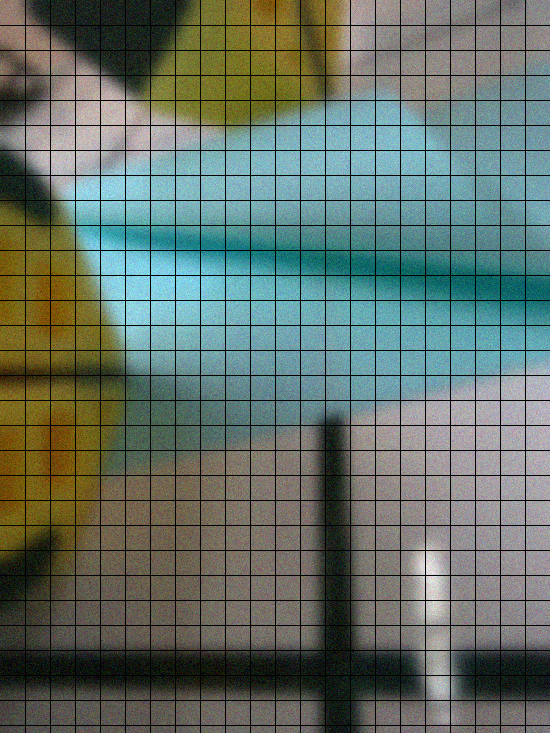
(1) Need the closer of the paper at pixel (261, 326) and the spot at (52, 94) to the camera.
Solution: paper at pixel (261, 326)
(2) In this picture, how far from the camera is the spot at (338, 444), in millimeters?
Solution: 64
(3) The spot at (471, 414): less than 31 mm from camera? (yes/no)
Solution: No
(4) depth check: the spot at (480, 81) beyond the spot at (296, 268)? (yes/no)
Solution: Yes
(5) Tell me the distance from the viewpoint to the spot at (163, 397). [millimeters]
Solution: 84
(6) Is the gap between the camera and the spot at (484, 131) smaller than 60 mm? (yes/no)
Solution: No
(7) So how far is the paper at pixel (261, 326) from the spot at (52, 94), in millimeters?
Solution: 516
